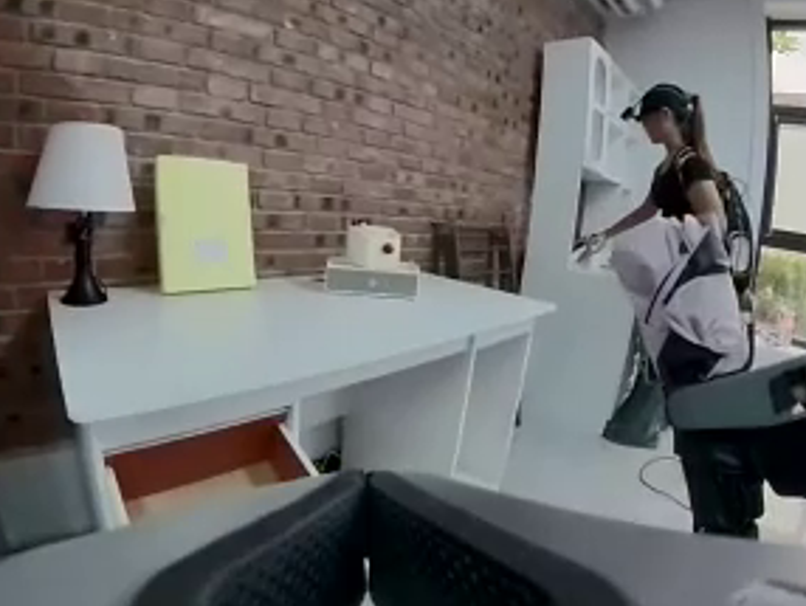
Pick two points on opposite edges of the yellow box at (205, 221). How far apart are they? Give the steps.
True size ≈ 21.7 cm
Edge pixels: (159, 225), (249, 218)
Apparent size = √((249 - 159)² + (225 - 218)²) = 90 px
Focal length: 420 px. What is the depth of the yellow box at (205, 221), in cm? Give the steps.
Depth = focal length × true size / apparent size = 420 × 21.7 / 90 = 101.3 cm
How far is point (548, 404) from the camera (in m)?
1.947
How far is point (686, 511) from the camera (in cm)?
122.8
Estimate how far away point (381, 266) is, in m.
1.099
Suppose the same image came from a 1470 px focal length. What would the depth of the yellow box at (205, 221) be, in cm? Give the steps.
Depth = focal length × true size / apparent size = 1470 × 21.7 / 90 = 354.4 cm
